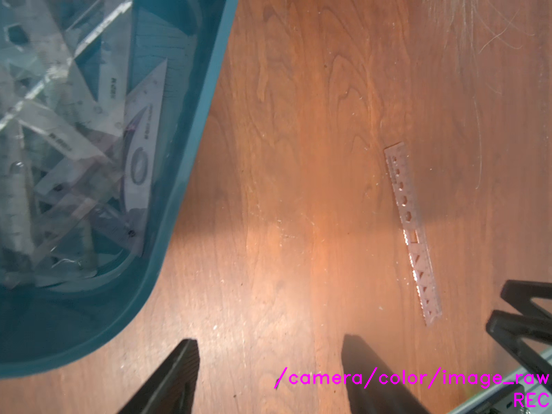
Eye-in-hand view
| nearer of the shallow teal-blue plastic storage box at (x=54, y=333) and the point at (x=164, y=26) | The shallow teal-blue plastic storage box at (x=54, y=333) |
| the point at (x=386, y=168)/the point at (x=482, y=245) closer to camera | The point at (x=386, y=168) |
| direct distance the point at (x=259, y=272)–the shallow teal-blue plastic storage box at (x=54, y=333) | 0.131 m |
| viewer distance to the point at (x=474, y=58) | 0.311 m |
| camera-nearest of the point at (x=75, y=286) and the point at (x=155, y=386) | The point at (x=155, y=386) |
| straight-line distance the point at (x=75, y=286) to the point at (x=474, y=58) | 0.483 m |
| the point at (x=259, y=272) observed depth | 0.202 m |
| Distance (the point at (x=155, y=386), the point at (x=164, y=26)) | 0.204 m |
